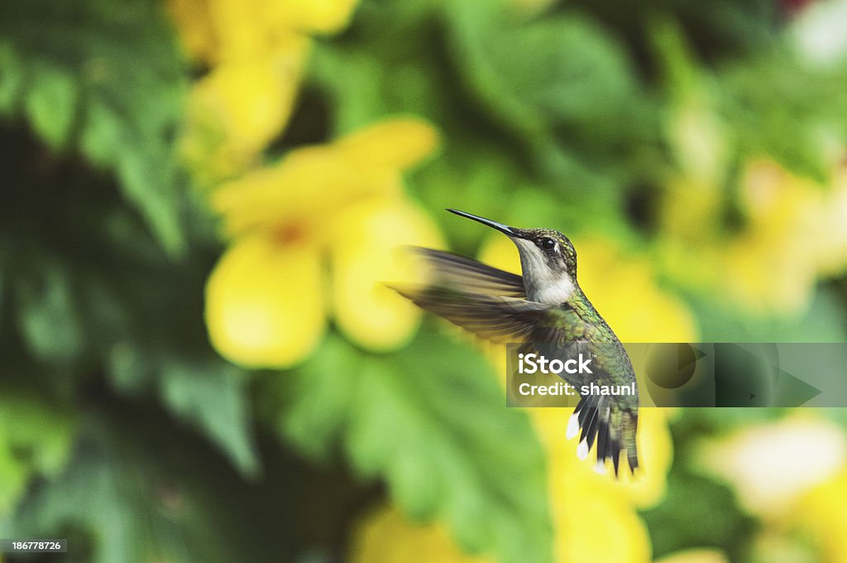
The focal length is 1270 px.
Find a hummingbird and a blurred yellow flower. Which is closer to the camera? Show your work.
Hummingbird: at (540, 325), depth ≈ 29.6 cm
Blurred yellow flower: at (316, 238), depth ≈ 42.0 cm
Comparison: 29.6 < 42.0
Answer: hummingbird
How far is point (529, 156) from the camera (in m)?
0.52
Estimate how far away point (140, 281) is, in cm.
40.3
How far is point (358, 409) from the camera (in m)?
0.43
